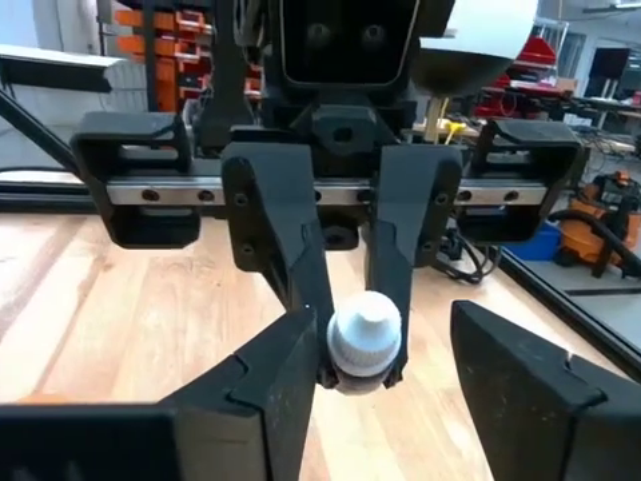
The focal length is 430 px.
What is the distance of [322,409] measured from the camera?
1.038ft

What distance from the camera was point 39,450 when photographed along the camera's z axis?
0.036 metres

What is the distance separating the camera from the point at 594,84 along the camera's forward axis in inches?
145.11

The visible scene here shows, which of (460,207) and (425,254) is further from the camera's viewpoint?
(460,207)

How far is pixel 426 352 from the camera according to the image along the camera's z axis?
1.280ft

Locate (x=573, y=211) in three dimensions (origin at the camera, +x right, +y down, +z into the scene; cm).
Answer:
(153.1, -17.4, 252.3)

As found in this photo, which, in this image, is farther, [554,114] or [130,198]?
[554,114]

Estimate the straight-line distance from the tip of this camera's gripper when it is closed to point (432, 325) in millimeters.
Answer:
342

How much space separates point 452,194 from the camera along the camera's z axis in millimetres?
149

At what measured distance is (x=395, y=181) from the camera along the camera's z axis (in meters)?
0.141

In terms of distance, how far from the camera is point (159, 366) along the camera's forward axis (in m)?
0.343

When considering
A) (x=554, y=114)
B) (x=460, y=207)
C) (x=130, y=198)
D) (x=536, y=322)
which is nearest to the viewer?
(x=130, y=198)

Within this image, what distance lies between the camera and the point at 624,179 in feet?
7.659

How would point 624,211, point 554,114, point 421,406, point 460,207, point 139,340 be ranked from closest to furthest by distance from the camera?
point 460,207
point 421,406
point 139,340
point 624,211
point 554,114

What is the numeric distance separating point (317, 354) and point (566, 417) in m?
0.051

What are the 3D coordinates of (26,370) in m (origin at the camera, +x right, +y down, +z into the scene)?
(-0.217, 0.096, 0.328)

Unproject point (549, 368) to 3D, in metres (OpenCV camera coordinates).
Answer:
(0.037, 0.020, 0.067)

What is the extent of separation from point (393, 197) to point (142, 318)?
32.8 centimetres

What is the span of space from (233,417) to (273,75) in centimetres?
14.1

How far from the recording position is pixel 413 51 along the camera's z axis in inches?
6.11

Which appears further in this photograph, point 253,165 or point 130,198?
point 130,198

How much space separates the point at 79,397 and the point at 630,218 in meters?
2.849

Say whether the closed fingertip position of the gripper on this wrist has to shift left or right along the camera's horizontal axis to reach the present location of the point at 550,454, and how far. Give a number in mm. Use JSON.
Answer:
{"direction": "right", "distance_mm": 19}

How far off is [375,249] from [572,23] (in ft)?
16.824

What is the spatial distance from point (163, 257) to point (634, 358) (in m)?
0.497

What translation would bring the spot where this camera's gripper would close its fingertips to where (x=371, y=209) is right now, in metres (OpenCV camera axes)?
(0.001, -0.030, 0.034)

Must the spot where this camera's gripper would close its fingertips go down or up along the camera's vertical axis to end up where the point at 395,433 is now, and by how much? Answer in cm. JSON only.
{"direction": "down", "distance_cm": 11.7}
